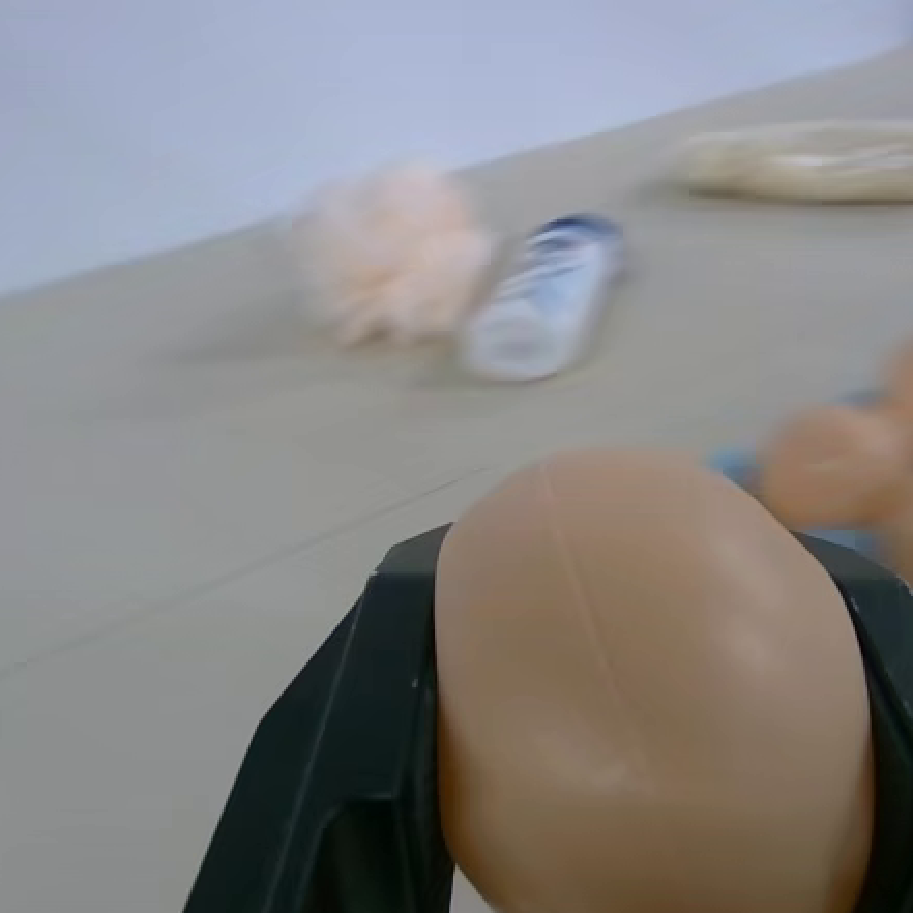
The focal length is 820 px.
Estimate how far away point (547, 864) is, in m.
0.060
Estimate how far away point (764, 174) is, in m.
0.499
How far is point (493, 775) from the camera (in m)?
0.062
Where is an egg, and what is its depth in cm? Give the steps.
Pixel: (655, 756)
Edge pixels: (440, 728), (868, 717)
Apparent span = √((868 - 440)² + (728 - 717)²) = 428 px
Real span ≈ 3.3 cm
Depth = focal length · real span / apparent span = 820 · 3.3 / 428 = 6.3 cm
